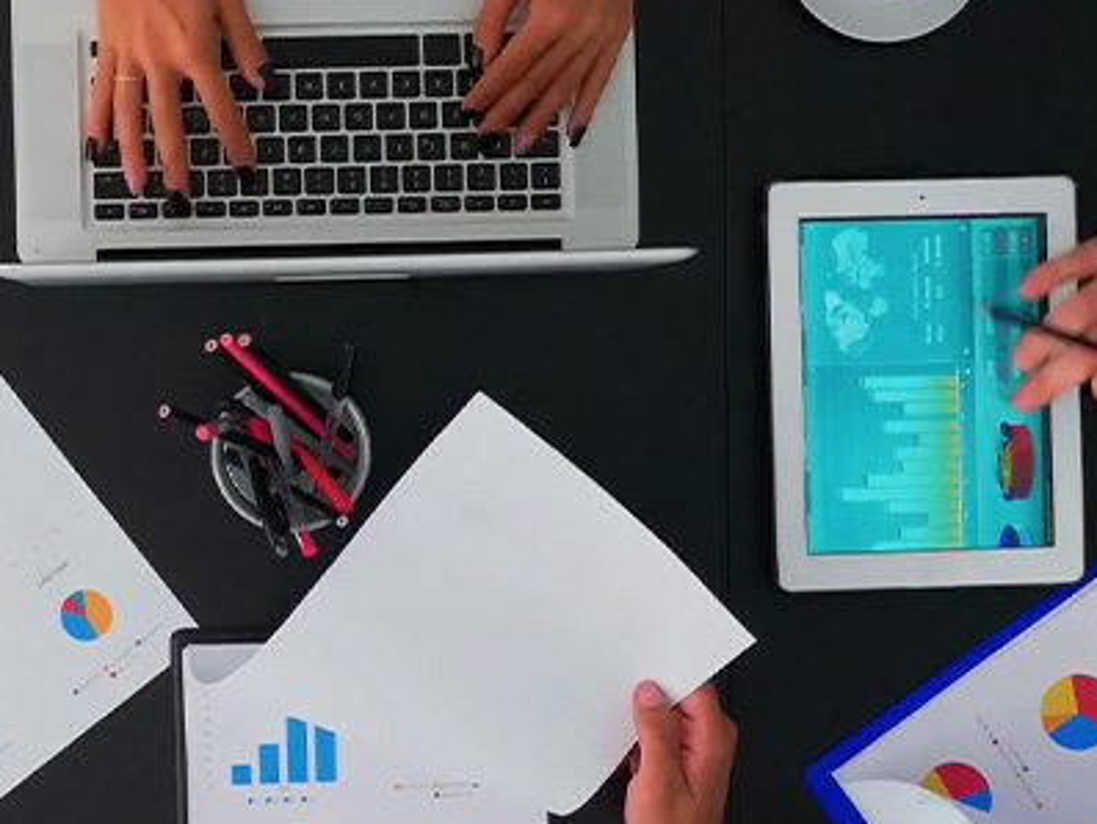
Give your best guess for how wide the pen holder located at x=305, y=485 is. Just about 8.8 centimeters.
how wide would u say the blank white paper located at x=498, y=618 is Looks like 22.6 centimeters.
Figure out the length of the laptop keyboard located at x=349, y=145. My estimate is 26.6 centimeters.
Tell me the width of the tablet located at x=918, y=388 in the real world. About 17.4 centimeters across.
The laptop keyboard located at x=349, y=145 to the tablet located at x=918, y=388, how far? About 36.0 centimeters.
